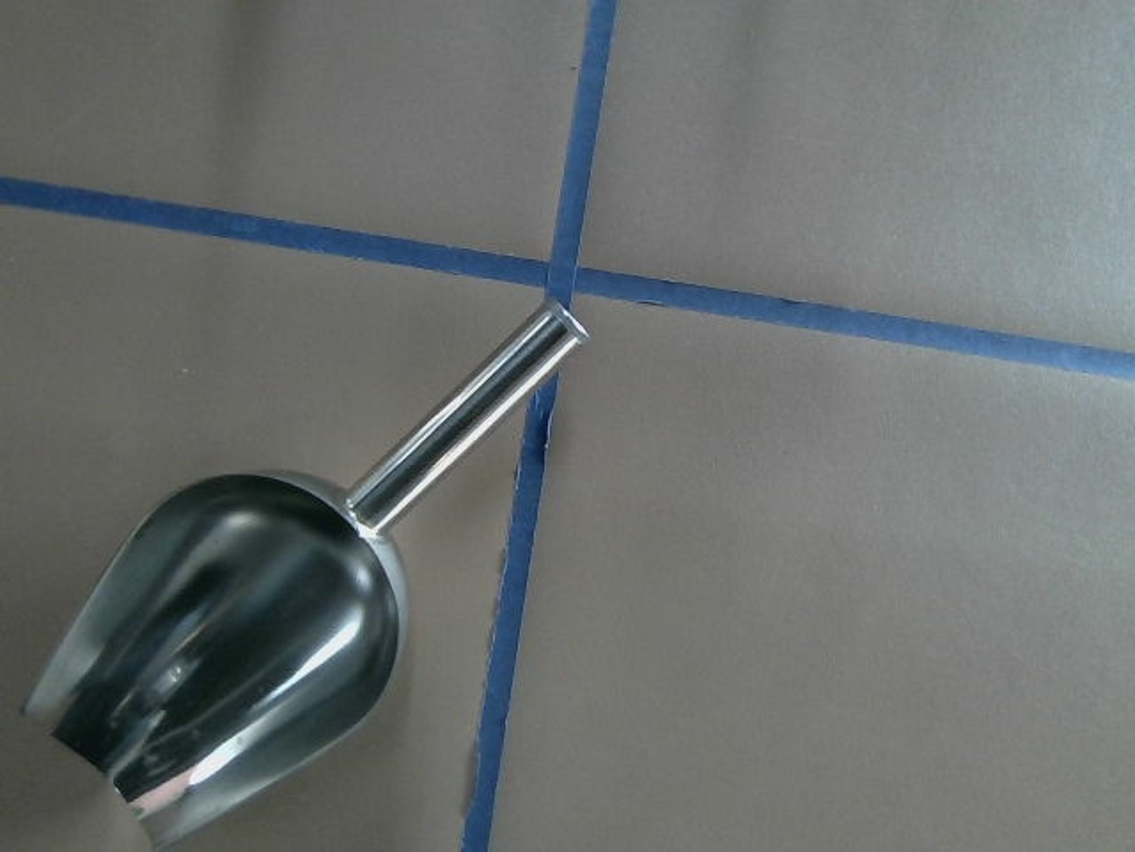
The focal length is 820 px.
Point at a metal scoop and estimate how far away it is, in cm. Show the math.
Location: (238, 634)
Edges: (100, 769), (566, 314)
Size in pixels = √((566 - 100)² + (769 - 314)²) = 651 px
Physical size ≈ 22.7 cm
Depth = focal length × physical size / size in pixels = 820 × 22.7 / 651 = 28.6 cm
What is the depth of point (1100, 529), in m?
0.32
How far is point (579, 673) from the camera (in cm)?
31.4
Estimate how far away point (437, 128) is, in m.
0.31
